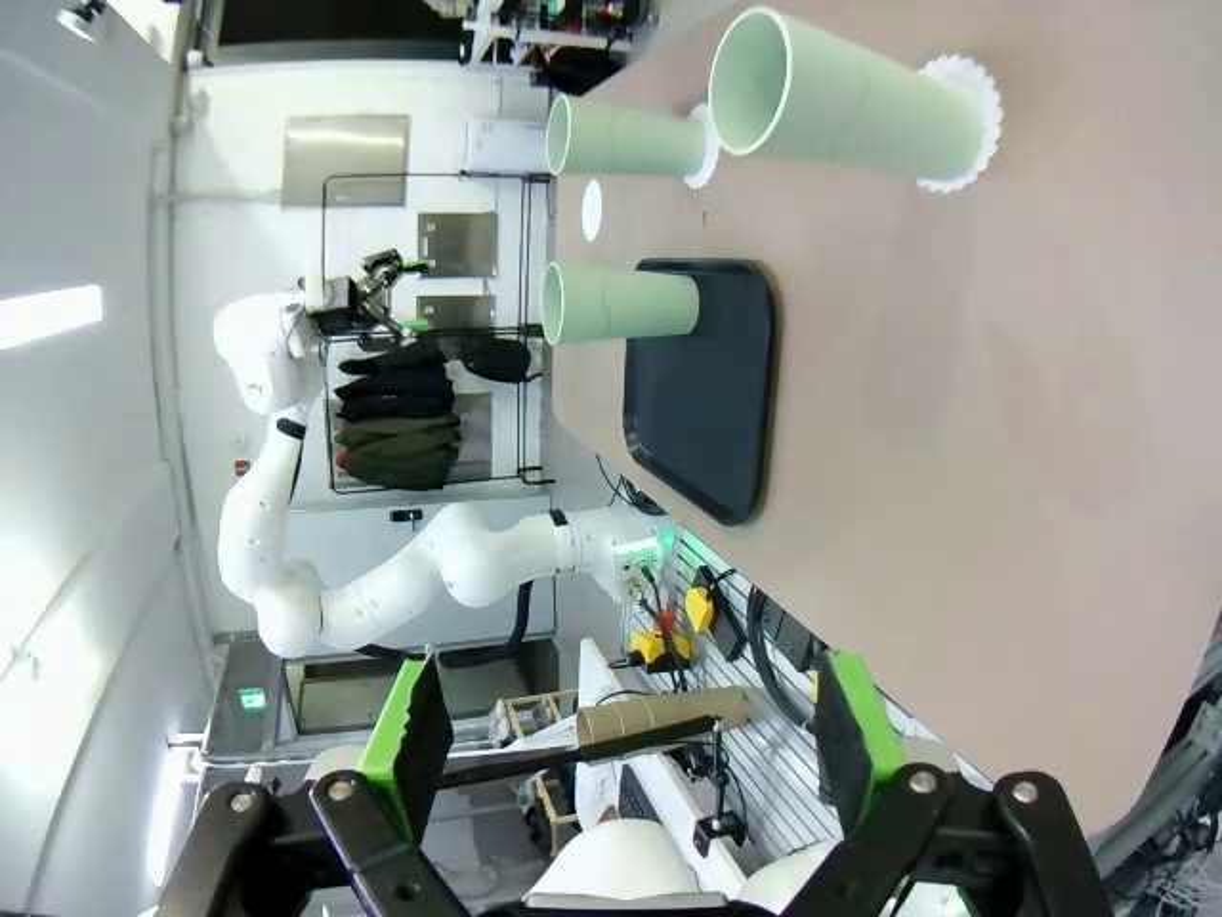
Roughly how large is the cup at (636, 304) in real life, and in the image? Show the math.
Actual size ≈ 16.8 cm
Opposite edges: (543, 304), (697, 304)
Apparent size = 697 − 543 = 154 px
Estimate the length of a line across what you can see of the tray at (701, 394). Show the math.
Actual size ≈ 26.3 cm
Opposite edges: (690, 498), (709, 260)
Apparent size = √((709 − 690)² + (498 − 260)²) = 239 px
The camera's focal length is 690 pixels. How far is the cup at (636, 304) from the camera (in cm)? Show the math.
Depth = focal length × actual size / apparent size = 690 × 16.8 / 154 = 75.3 cm
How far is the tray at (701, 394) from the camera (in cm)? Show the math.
Depth = focal length × actual size / apparent size = 690 × 26.3 / 239 = 75.9 cm
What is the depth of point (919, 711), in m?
0.46
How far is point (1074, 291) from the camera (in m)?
0.31
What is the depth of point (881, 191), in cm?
45.2
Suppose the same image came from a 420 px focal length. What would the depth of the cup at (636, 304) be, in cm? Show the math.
Depth = focal length × actual size / apparent size = 420 × 16.8 / 154 = 45.8 cm
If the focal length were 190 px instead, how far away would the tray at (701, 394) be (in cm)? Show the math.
Depth = focal length × actual size / apparent size = 190 × 26.3 / 239 = 20.9 cm
